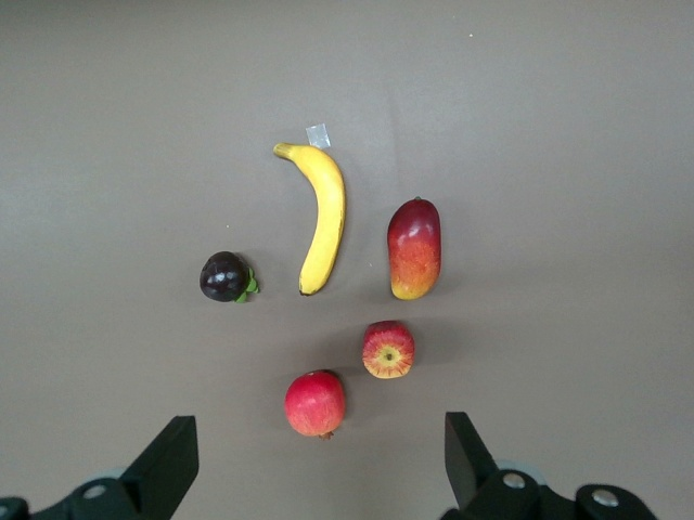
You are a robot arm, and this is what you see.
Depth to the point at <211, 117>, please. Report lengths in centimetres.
about 52.5 cm
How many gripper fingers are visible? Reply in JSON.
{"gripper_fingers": 2}
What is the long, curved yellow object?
It is a banana.
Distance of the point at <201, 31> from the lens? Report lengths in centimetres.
about 51.0 cm
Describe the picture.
Several pieces of fruit, or realistic models of them, lie spread out on a plain grey surface, with two black gripper fingers at the bottom edge.
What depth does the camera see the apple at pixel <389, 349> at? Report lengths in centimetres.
about 49.6 cm
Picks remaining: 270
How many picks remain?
There are 270 picks remaining.
